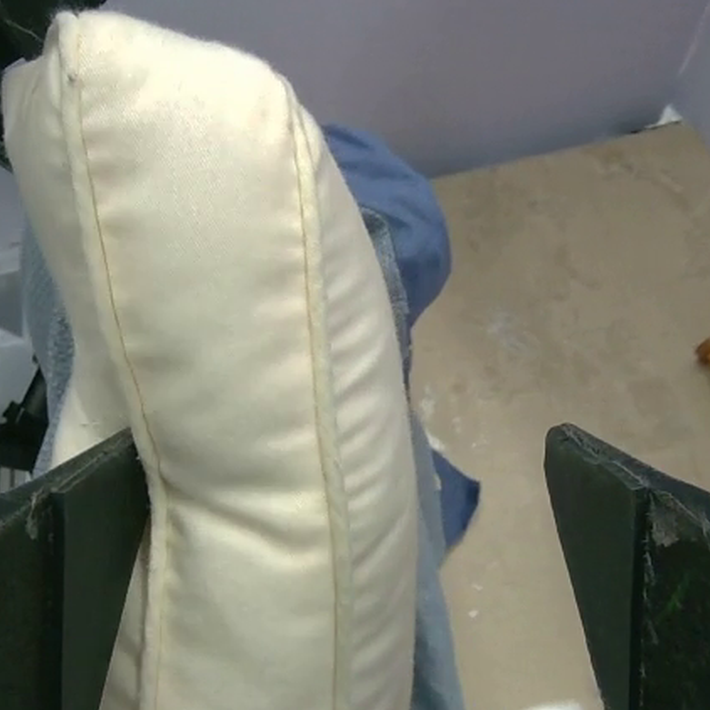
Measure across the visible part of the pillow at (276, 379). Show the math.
Actual span ~ 7.1 cm
Opposite edges: (63, 409), (401, 362)
Apparent span = sqrt((401 - 63)**2 + (409 - 362)**2) = 341 px
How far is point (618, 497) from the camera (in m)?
0.108
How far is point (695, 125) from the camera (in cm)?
82.7
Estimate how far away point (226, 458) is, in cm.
11.9
